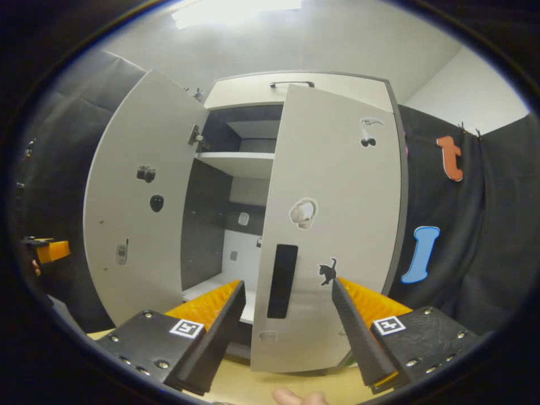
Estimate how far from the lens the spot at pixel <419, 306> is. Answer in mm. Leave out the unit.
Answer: 527
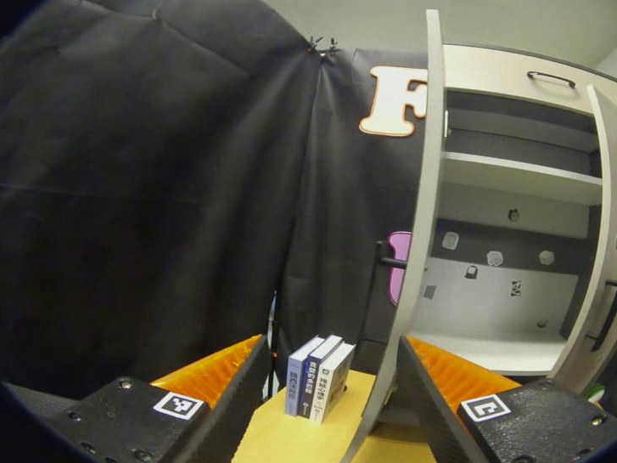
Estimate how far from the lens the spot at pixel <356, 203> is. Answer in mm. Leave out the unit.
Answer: 805
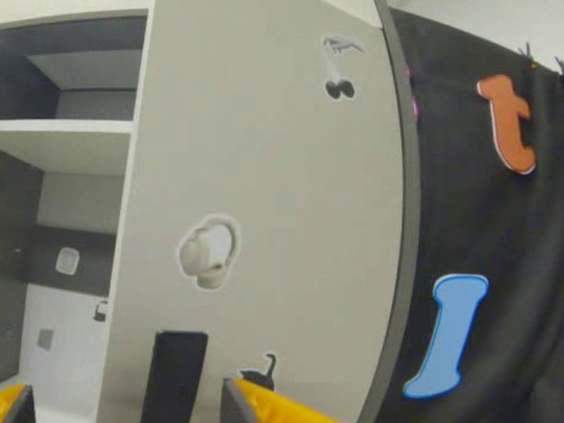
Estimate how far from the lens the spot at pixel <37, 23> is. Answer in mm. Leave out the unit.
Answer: 357
